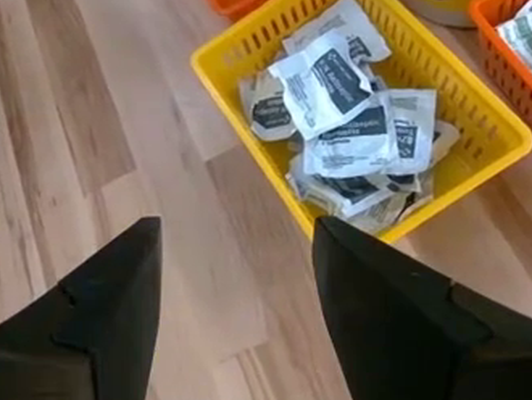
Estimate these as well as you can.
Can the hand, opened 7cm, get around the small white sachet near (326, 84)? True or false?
true

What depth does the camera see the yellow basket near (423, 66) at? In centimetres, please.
roughly 29.1cm

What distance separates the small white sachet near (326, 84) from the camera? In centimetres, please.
roughly 29.6cm

